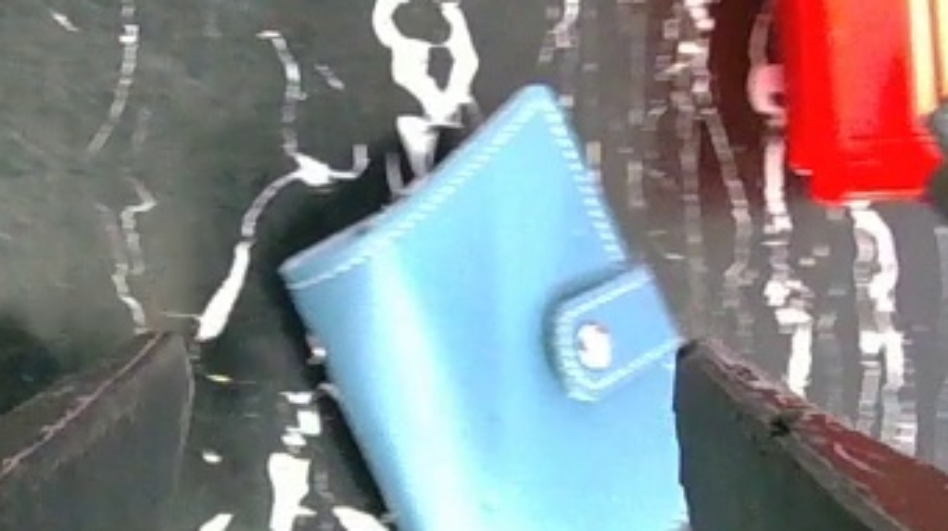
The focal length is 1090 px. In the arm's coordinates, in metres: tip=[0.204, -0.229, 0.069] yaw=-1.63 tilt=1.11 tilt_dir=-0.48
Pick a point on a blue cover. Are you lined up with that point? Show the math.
Blue cover: at (493, 332)
Going straight down, the gripper lands at: (210, 353)
Error right in the image ≈ 0.050 m
Error up in the image ≈ 0.004 m
Image right, in the arm's axes = (cos(yaw), sin(yaw)) = (cos(-1.63), sin(-1.63)) = (-0.059, -0.998)
Image up, in the arm's axes = (-sin(yaw), cos(yaw)) = (0.998, -0.059)
Move = error right × image right + error up × image up = 0.050 × (-0.059, -0.998) + 0.004 × (0.998, -0.059) = (0.001, -0.050) m
Goal = tip + move = (0.204, -0.229) + (0.001, -0.050) = (0.205, -0.279) m
Distance to move = √(0.001² + (-0.050)²) = 0.050 m
Lined up (within 0.02 m)? 0.050 ≥ 0.02, so no
